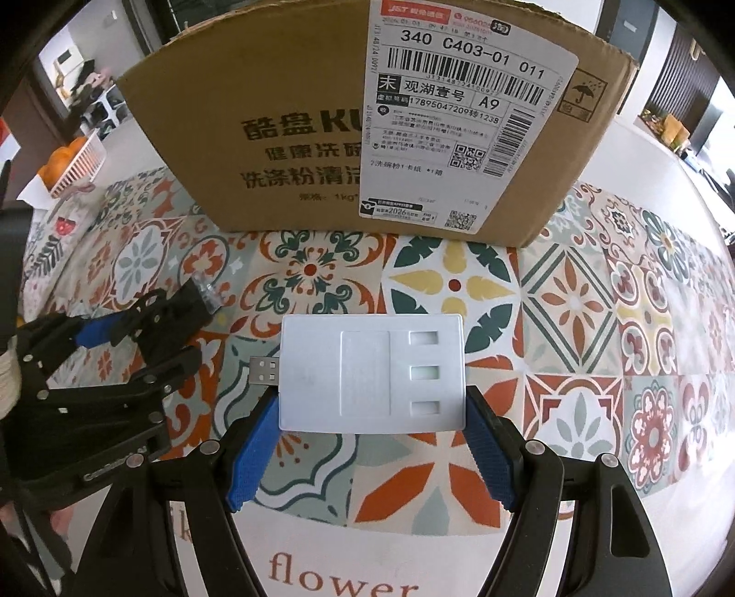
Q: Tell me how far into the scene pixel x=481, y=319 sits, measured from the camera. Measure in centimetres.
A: 16.3 centimetres
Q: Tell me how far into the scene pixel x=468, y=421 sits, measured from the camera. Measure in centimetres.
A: 10.0 centimetres
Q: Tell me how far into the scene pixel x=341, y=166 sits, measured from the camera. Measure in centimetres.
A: 12.7 centimetres
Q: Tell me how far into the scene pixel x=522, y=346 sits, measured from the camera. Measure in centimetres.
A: 15.6 centimetres
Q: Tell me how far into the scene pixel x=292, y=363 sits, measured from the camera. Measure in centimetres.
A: 11.0 centimetres
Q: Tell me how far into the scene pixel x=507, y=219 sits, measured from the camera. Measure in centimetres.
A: 14.9 centimetres
